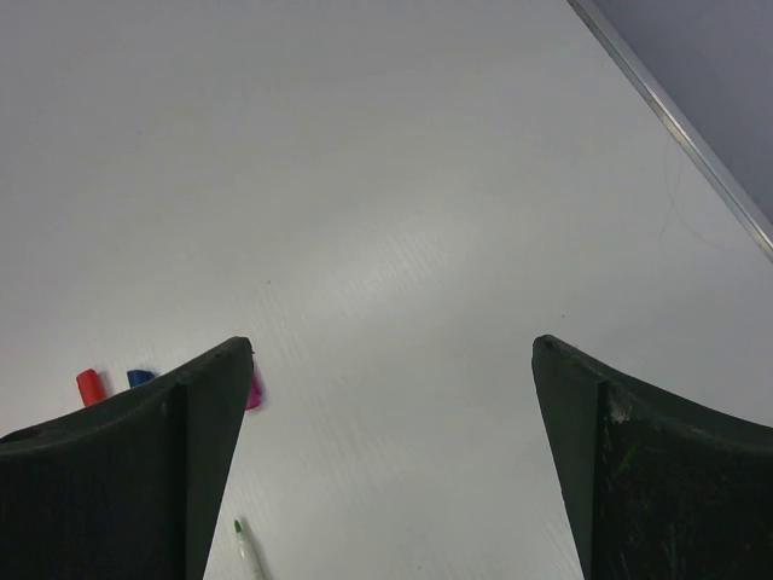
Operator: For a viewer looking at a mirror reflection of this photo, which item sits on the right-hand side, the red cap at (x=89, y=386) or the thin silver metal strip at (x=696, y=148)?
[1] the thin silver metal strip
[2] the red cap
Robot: [2] the red cap
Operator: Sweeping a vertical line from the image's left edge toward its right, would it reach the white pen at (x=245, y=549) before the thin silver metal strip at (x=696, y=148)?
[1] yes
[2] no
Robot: [1] yes
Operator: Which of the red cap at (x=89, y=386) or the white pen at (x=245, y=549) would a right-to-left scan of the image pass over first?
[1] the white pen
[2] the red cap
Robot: [1] the white pen
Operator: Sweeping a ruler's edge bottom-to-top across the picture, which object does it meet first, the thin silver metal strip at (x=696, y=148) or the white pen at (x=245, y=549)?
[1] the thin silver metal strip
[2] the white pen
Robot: [2] the white pen
